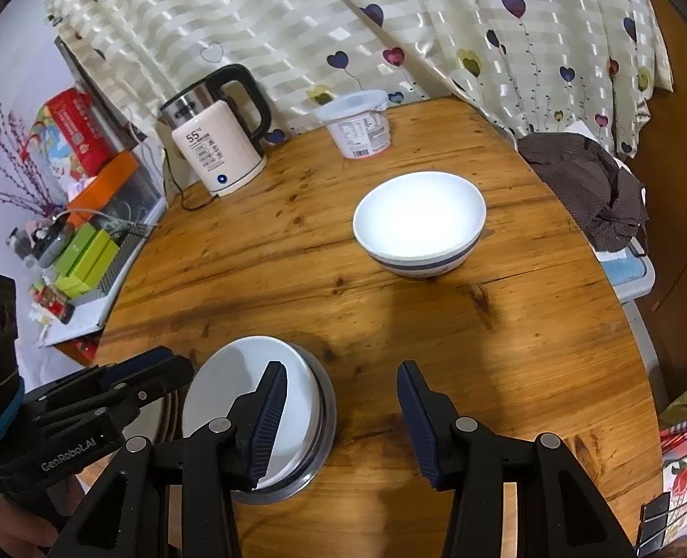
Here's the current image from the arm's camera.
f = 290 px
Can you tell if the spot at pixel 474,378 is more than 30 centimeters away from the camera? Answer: No.
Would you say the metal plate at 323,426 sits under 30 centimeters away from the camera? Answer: Yes.
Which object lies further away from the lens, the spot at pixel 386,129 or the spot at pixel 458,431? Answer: The spot at pixel 386,129.
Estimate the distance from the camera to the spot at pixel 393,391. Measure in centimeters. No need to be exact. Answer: Roughly 21 centimeters.
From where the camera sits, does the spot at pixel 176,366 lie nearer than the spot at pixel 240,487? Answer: No.
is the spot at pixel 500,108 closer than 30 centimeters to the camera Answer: No.
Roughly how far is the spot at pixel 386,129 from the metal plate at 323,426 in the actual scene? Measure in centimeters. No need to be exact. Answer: Roughly 42 centimeters.
